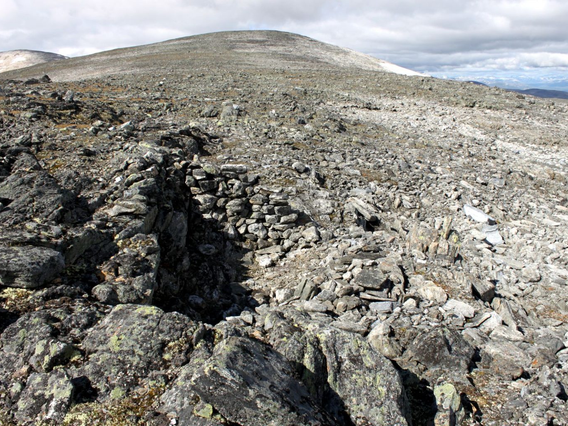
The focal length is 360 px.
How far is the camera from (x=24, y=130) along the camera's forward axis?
39.6ft

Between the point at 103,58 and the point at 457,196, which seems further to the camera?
the point at 103,58

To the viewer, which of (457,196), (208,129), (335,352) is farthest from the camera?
(208,129)

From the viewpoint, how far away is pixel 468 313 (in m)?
7.18

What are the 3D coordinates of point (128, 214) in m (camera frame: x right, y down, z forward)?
(-3.30, 0.02, 7.83)

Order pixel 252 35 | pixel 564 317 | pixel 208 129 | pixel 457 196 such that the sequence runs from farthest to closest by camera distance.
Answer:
pixel 252 35, pixel 208 129, pixel 457 196, pixel 564 317

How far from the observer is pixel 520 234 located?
38.3 ft

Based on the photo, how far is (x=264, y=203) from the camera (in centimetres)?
1060

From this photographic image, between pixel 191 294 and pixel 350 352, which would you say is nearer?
pixel 350 352

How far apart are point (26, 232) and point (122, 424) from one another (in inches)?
167

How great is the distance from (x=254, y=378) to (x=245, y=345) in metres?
0.53

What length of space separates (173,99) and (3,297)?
17.9 meters

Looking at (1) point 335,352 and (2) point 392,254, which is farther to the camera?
(2) point 392,254

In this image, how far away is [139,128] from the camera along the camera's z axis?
46.5 ft

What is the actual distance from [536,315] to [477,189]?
718 cm

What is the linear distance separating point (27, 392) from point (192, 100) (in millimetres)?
19092

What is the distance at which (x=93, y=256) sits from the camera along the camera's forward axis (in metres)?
6.50

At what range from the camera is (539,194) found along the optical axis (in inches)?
558

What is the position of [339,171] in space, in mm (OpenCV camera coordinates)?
(2167, -1618, 13935)

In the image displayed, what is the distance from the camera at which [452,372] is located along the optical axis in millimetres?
5771

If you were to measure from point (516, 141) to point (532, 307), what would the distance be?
1413 cm

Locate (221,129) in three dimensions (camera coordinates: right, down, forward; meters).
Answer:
(-2.83, -3.82, 16.60)

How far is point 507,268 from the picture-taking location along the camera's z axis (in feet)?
32.1
